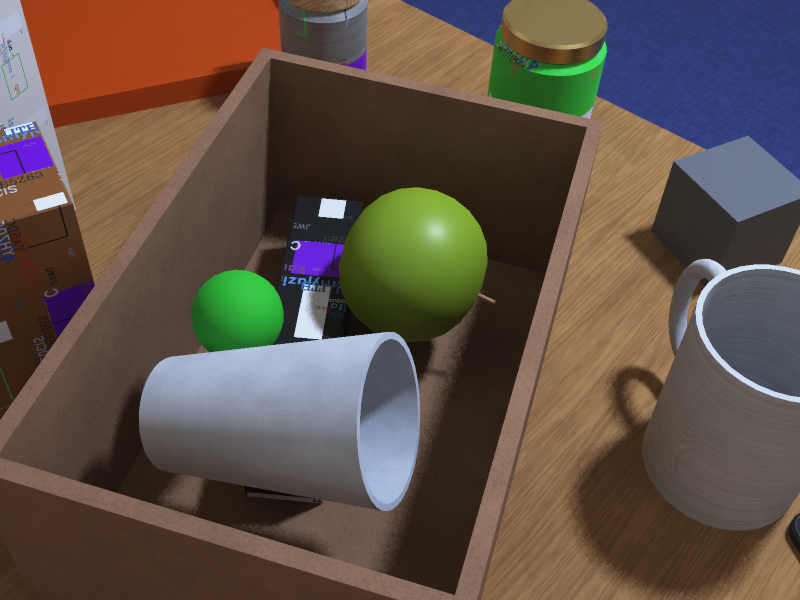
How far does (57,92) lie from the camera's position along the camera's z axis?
729 millimetres

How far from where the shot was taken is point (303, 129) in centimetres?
60.1

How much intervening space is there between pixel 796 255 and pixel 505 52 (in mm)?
233

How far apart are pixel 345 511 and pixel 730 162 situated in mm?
323

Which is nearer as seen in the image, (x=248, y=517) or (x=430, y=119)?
(x=248, y=517)

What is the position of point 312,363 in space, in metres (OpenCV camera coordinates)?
(-0.035, 0.026, 0.402)

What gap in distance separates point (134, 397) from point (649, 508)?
272mm

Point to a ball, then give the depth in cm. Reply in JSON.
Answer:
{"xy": [236, 312], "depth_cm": 44.5}

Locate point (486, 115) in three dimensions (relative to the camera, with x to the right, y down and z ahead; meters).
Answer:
(0.048, -0.103, 0.554)

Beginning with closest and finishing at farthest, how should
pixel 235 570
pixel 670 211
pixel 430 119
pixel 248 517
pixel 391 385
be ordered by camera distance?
pixel 235 570 < pixel 391 385 < pixel 248 517 < pixel 430 119 < pixel 670 211

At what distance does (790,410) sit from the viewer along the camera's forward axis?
0.44 m

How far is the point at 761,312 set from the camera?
0.51 meters

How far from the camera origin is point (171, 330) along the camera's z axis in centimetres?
52.7

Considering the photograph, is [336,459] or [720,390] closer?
[336,459]

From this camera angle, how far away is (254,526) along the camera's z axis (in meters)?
0.50

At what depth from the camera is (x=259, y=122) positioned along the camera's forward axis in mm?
579

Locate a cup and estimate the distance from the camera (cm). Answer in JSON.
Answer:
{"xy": [290, 418], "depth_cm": 39.5}

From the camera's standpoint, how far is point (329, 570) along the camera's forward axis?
14.16 inches

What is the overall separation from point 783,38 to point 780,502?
1.88 meters
